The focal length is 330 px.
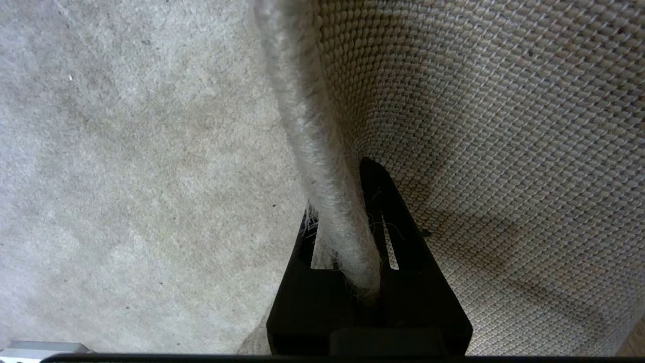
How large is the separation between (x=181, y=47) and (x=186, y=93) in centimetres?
3.0

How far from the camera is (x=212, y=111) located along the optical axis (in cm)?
22.2

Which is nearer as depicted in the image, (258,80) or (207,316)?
(258,80)

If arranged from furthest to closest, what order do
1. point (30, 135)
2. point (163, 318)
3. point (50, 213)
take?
point (163, 318) → point (50, 213) → point (30, 135)

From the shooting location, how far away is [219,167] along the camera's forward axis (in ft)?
0.809

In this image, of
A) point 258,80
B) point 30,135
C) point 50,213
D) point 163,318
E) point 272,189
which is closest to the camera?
point 258,80

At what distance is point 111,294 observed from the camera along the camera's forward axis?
0.381 meters

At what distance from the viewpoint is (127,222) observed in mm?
309

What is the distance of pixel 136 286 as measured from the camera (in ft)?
1.179

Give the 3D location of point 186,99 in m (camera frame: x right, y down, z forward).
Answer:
(-0.095, -0.059, 0.222)

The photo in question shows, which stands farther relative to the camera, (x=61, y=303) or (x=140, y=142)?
(x=61, y=303)

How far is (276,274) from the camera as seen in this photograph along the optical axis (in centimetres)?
28.7

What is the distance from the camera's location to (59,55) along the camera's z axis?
227 mm

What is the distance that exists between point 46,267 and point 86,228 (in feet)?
0.390

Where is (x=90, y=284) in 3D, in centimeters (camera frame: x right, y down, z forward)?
(-27.9, 11.8, 38.1)

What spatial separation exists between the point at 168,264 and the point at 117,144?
0.430 ft

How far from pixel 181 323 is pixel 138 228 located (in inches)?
5.30

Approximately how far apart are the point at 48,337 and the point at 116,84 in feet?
1.542

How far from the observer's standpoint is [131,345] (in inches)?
16.86

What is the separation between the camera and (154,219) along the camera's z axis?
29.6 centimetres

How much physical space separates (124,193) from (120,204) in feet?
0.052

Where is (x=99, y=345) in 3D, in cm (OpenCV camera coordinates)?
(-31.8, 22.6, 45.0)

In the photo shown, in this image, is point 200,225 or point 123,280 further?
point 123,280
